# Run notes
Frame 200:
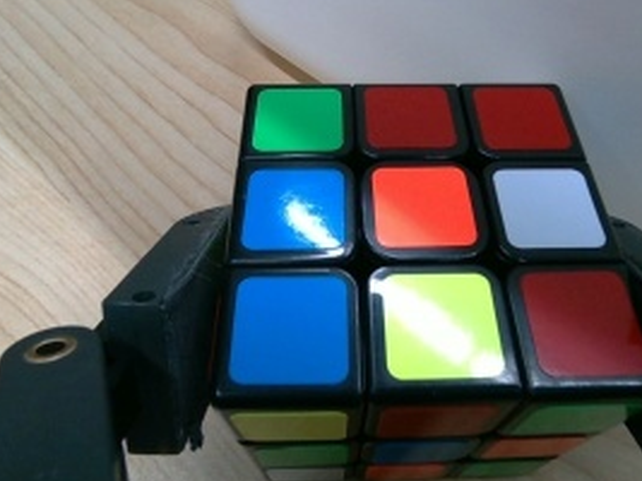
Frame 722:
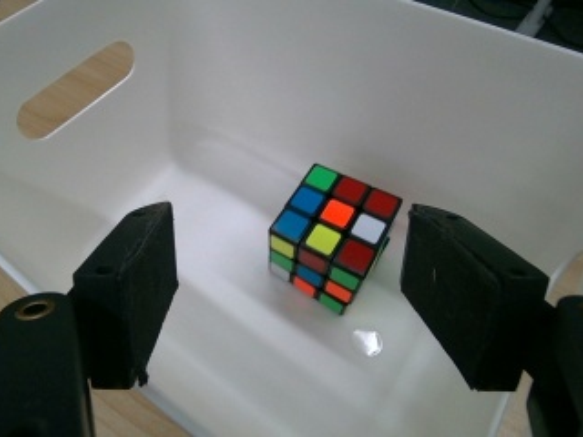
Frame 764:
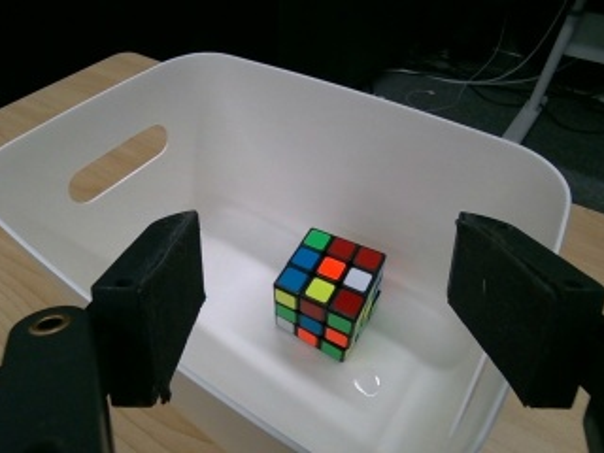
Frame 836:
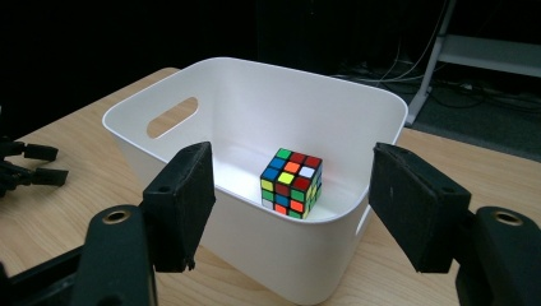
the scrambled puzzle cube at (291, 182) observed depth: 305 mm
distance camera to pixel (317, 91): 315 mm
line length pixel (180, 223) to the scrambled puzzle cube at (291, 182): 237 mm
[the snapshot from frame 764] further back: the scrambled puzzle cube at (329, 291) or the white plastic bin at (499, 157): the scrambled puzzle cube
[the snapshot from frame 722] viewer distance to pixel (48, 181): 226 mm
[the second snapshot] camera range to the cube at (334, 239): 213 mm
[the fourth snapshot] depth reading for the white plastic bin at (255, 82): 357 mm
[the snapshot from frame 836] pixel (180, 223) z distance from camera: 73 mm
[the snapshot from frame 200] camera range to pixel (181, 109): 169 mm
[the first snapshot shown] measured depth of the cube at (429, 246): 79 mm
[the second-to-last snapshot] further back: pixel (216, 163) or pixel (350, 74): pixel (350, 74)
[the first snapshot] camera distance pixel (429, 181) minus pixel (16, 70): -95 mm
